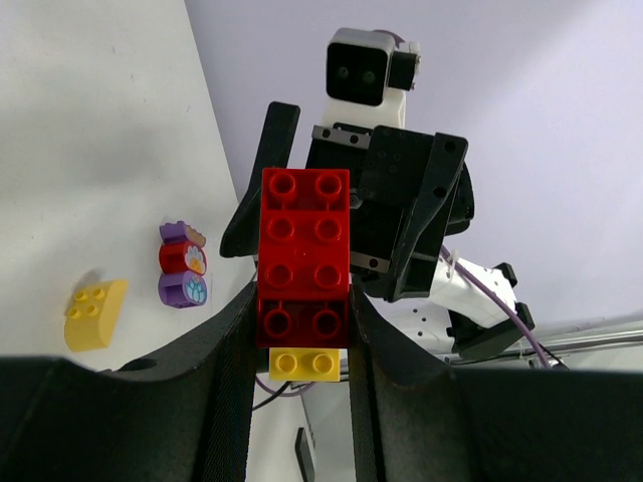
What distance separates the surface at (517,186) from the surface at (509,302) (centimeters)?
39.1
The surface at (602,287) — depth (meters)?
0.858
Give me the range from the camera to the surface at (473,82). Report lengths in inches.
28.3
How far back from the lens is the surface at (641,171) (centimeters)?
75.8
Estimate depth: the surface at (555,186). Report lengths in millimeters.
780
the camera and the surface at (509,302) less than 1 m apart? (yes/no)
Yes
